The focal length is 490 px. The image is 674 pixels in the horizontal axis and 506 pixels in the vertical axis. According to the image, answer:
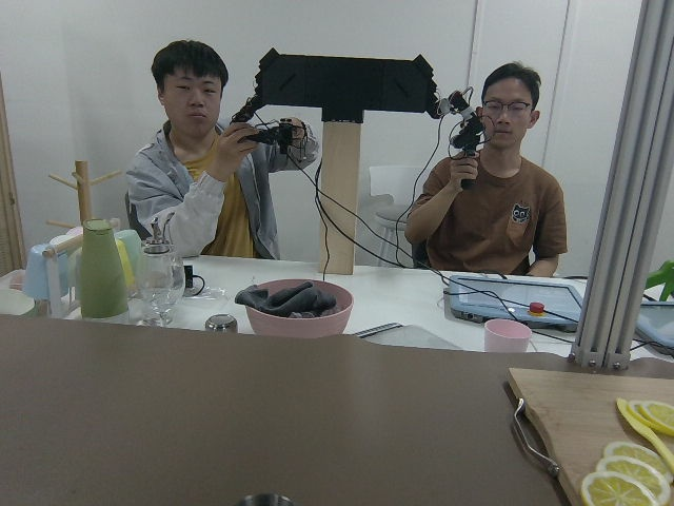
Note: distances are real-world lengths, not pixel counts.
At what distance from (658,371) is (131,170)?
1.33 m

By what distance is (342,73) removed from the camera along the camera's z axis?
1.16 m

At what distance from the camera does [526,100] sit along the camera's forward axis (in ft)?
4.55

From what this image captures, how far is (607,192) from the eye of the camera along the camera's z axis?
0.61 metres

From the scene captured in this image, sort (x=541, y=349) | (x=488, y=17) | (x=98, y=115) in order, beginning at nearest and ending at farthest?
(x=541, y=349)
(x=488, y=17)
(x=98, y=115)

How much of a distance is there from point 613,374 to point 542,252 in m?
0.99

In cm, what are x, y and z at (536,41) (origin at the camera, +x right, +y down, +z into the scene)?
(93.7, -100.9, 230.3)

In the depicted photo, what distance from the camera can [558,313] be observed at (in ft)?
3.41

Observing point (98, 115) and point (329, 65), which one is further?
point (98, 115)

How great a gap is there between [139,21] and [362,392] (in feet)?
7.78

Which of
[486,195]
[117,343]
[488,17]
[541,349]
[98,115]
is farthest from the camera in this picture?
[98,115]

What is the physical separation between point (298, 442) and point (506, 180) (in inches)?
47.56

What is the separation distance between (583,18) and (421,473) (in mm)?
2480

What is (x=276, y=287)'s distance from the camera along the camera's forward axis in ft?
3.09

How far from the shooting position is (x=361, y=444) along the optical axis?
1.615 feet

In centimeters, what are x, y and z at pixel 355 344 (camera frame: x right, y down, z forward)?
(2.5, 12.5, 69.3)

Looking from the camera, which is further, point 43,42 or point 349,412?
point 43,42

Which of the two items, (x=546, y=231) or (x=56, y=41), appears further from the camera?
(x=56, y=41)

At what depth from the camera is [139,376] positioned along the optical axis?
589mm

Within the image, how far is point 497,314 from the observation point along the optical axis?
1.02 metres

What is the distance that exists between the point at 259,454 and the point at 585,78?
98.45 inches

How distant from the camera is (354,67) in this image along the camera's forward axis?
3.774 feet

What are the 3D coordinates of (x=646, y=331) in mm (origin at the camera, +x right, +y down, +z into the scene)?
(616, 151, 975)
